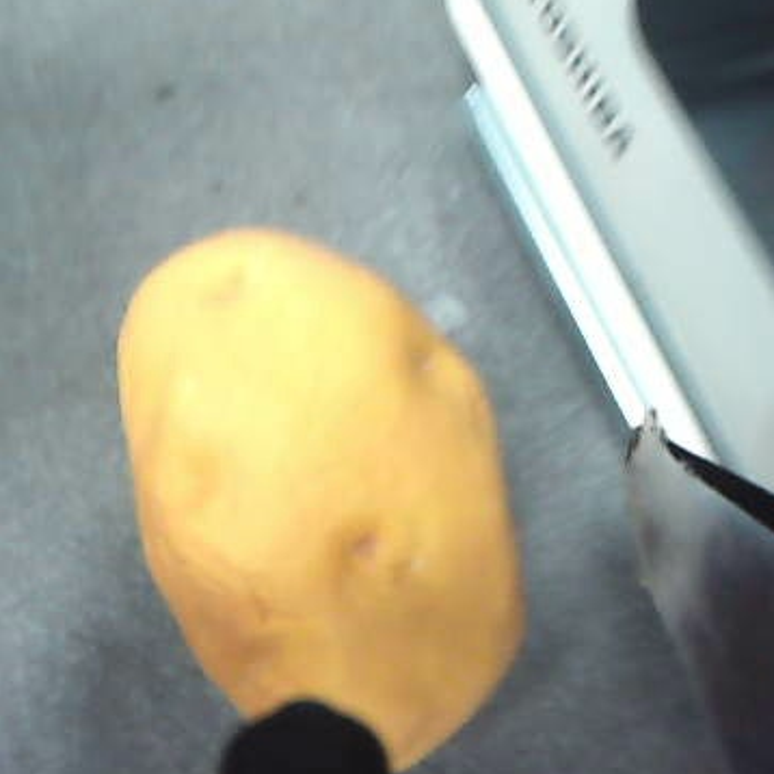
How far in front of the end effector tip, along its axis, is the oven at pixel (x=599, y=29)? Round it. Reply in plain English.
Close to 6 cm.

Sideways, where's the oven at pixel (x=599, y=29) compared to the fingertips? Round it. Reply in plain English.
Probably 6 cm to the right.

Is the arm lined up on the potato at pixel (x=318, y=485), give or take 2 cm?
yes

Give the up/down error between the gripper's forward axis and the oven at pixel (x=599, y=29), measured in the wrist camera view. Round it. Reply in plain English.
5 cm up relative to the gripper axis.

